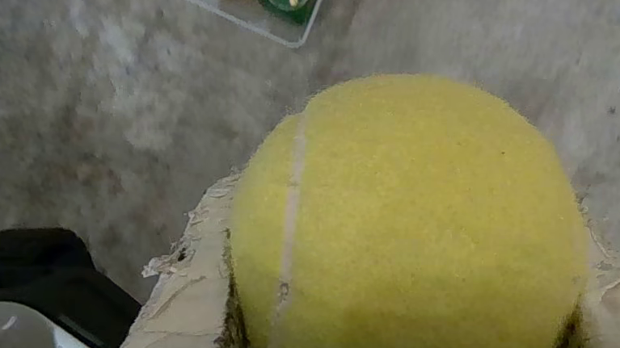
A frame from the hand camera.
How far away from the viewer does the spot at pixel (591,43) sit?
(1) 67.1 inches
(2) 11.1 inches
(3) 20.2 inches
(4) 36.8 inches
3
Estimate how far from the lens the spot at pixel (101,159) is.
(1) 13.6 inches
(2) 37.7 inches
(3) 22.6 inches
(4) 62.9 inches
3
Calculate the distance from the spot at pixel (564,40) to the spot at pixel (60,47).
(1) 20.3 inches
(2) 53.7 inches
(3) 87.2 inches
(4) 33.0 inches
1
9 inches: is the spot at pixel (128,45) farther than that from the camera?
(1) No
(2) Yes
2
How far is the spot at pixel (60,47) from me, looking through this camera?
(1) 32.5 inches
(2) 22.4 inches
2
